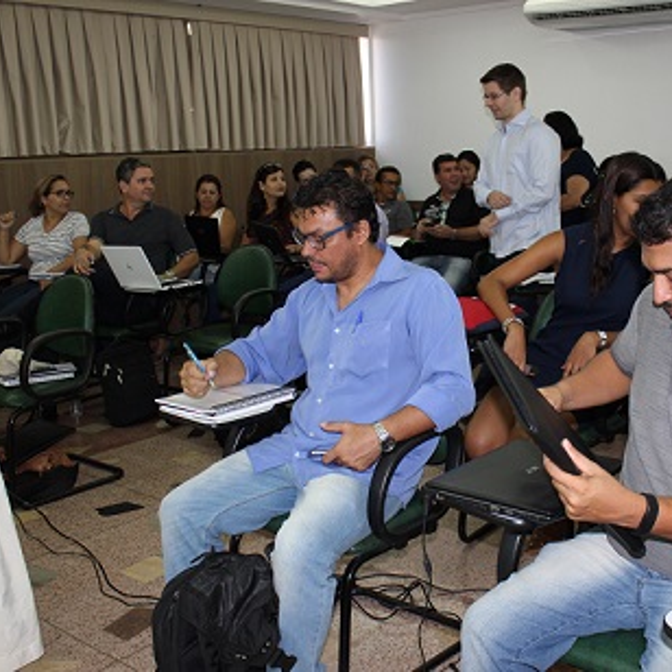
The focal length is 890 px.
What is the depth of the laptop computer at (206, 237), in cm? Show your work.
Edges: (200, 215), (208, 259)
True size ~ 30.3 cm
Size in pixels = sqrt((208 - 200)**2 + (259 - 215)**2) = 45 px
Depth = focal length * true size / size in pixels = 890 * 30.3 / 45 = 599.3 cm
